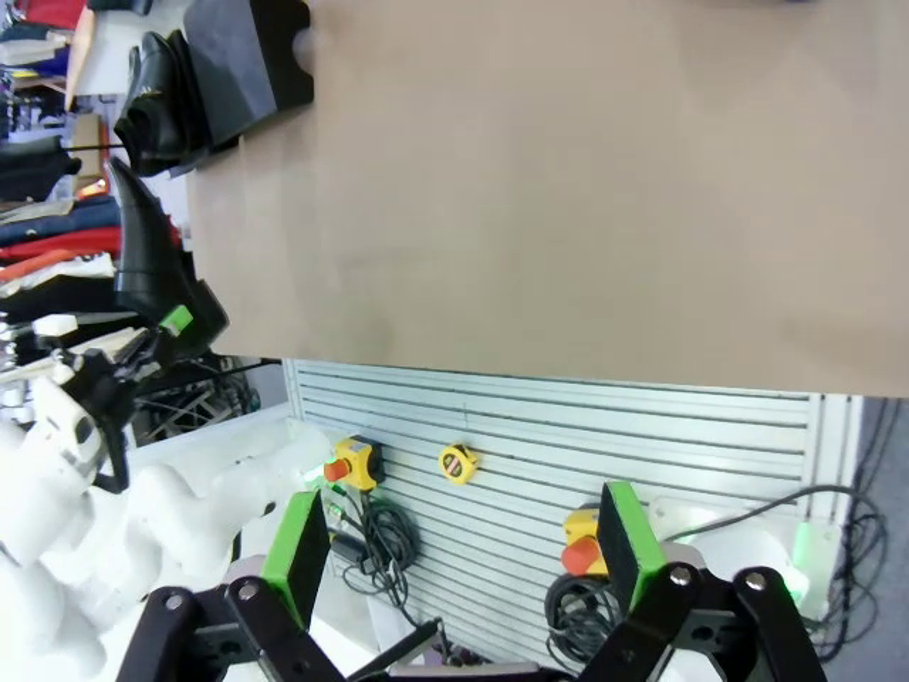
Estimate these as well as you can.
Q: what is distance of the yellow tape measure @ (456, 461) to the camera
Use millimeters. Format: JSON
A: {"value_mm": 780}
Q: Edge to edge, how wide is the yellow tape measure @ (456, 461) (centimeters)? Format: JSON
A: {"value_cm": 5.8}
